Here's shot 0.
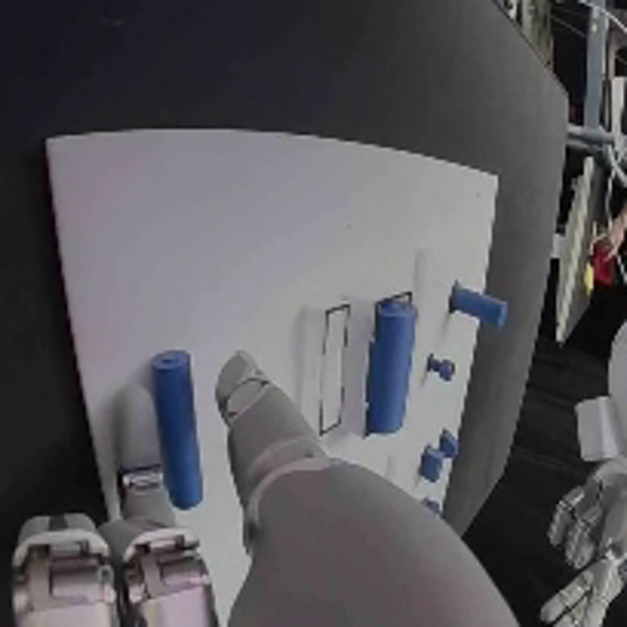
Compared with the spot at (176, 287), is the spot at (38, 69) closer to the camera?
yes
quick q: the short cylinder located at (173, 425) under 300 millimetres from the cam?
yes
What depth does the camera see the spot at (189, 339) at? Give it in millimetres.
155
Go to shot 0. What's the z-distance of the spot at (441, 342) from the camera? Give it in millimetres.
337
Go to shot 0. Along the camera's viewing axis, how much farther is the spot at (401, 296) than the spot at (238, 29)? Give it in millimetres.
85
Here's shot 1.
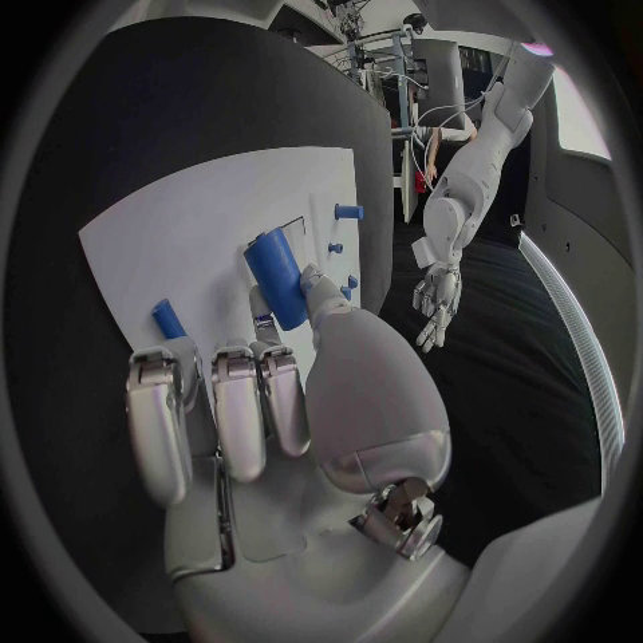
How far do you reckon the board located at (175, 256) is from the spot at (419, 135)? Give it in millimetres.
1492
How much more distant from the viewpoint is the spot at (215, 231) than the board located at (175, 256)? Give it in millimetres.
23
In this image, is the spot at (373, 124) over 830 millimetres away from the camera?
no
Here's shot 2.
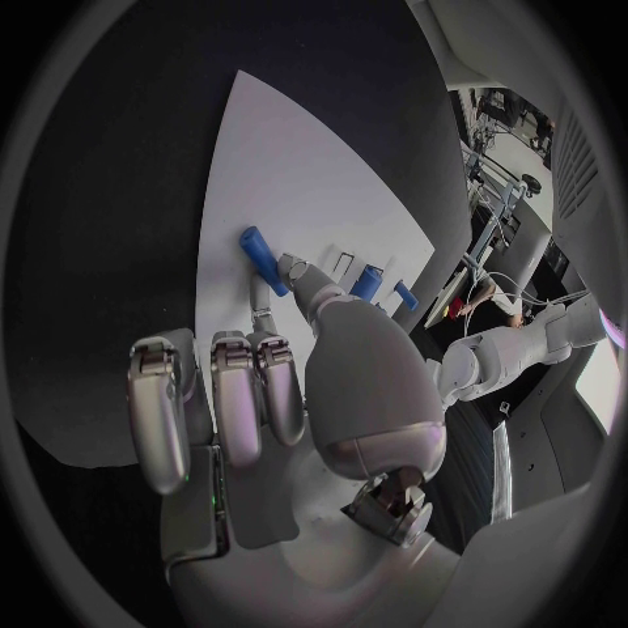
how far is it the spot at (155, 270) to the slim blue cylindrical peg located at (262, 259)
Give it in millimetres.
74
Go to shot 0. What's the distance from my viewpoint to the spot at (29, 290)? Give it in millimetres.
108
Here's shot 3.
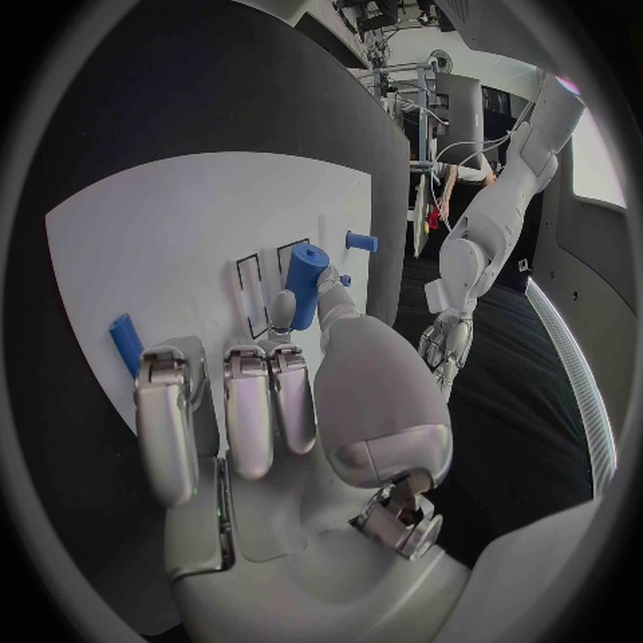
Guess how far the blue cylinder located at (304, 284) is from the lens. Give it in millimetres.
143
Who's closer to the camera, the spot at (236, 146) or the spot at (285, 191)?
spot at (236, 146)
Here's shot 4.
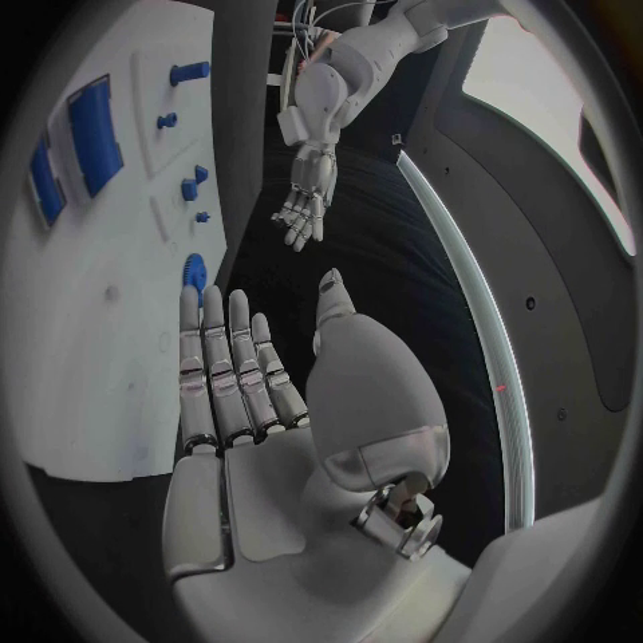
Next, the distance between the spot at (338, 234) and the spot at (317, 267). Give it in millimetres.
322
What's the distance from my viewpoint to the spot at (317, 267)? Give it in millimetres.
997
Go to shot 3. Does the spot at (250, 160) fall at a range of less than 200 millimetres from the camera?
yes
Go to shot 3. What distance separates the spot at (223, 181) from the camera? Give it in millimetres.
103
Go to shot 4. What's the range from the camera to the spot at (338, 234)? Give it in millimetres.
1173
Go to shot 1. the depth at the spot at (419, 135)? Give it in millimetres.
873
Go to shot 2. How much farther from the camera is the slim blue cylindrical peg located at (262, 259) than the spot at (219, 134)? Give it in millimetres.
49
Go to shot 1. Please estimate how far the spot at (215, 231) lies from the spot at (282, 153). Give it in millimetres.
106
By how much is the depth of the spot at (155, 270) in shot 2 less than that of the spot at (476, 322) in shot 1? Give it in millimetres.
880
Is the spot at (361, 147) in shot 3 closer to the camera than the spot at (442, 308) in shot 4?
yes
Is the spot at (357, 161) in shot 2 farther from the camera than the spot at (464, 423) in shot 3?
no
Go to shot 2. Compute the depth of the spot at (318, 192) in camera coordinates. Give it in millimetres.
119
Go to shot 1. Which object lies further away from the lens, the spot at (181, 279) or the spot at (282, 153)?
spot at (282, 153)
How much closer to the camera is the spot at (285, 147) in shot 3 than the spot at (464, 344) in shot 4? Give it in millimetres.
846
